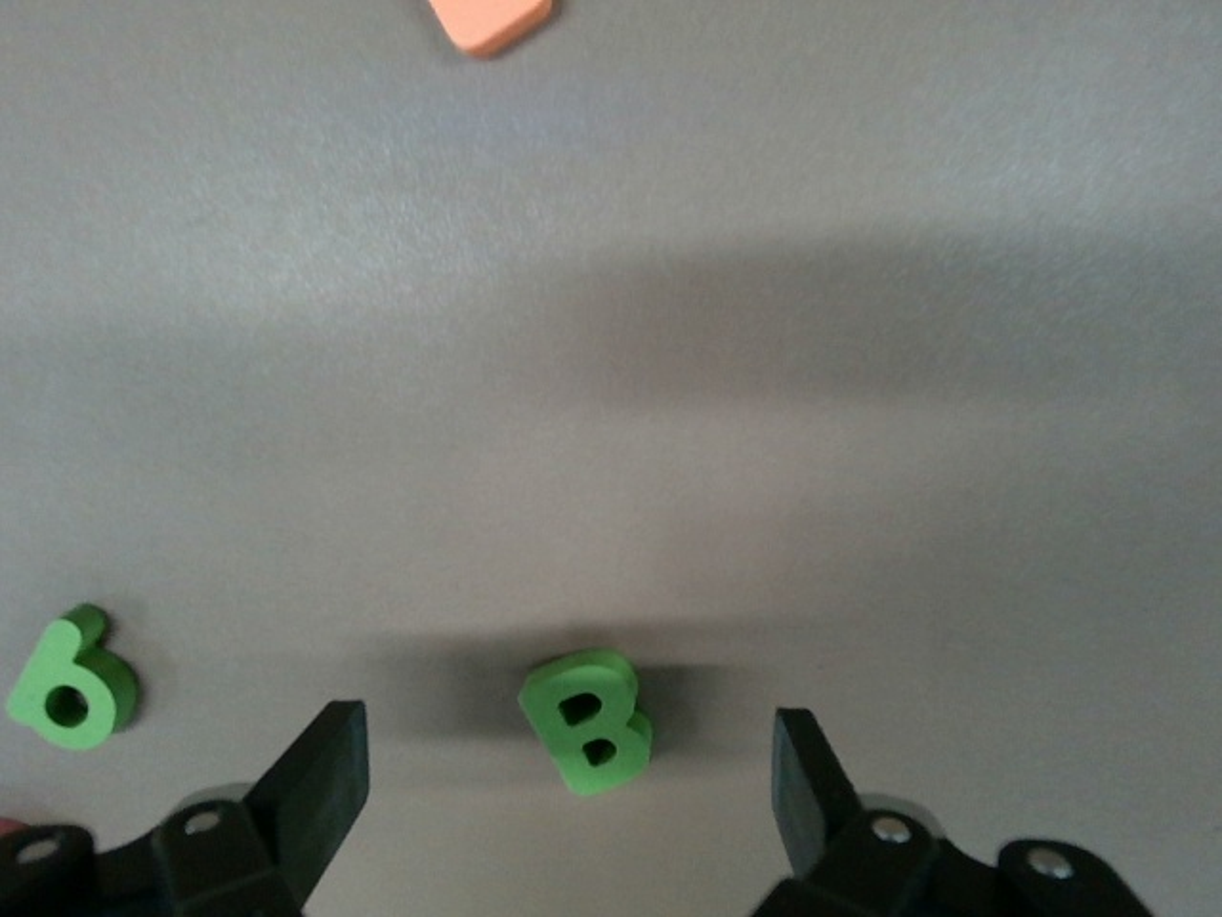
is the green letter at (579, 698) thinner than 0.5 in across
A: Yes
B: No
B: No
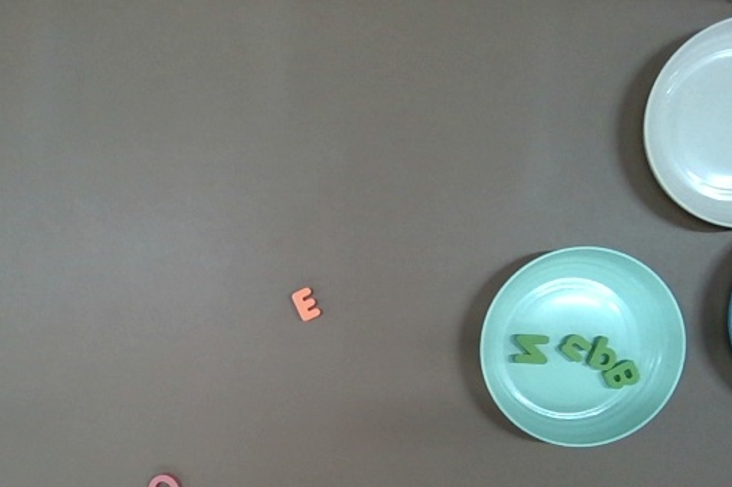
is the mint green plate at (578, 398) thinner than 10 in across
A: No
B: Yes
B: Yes
